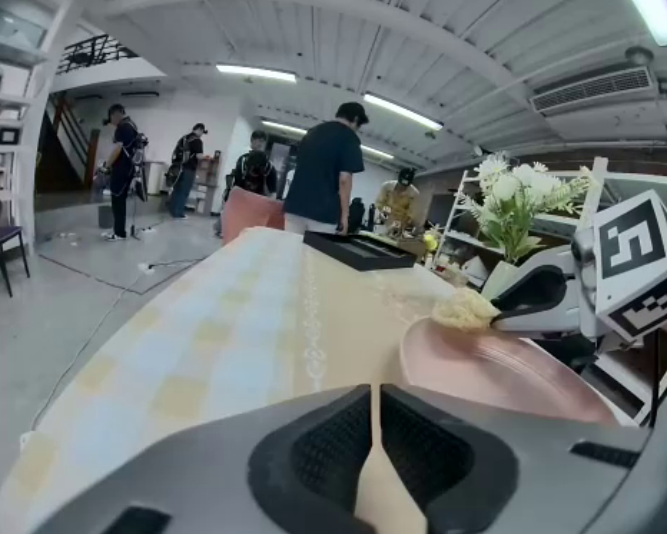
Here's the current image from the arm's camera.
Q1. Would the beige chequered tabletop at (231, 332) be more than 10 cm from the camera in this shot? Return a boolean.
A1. True

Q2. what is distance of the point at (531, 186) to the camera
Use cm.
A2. 23.0 cm.

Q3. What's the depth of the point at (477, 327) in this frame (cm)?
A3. 19.9 cm.

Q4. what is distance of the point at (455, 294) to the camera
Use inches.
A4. 8.9 in.

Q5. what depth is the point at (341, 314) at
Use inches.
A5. 10.7 in.

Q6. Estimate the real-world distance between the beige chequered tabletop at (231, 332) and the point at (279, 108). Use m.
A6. 5.843 m.

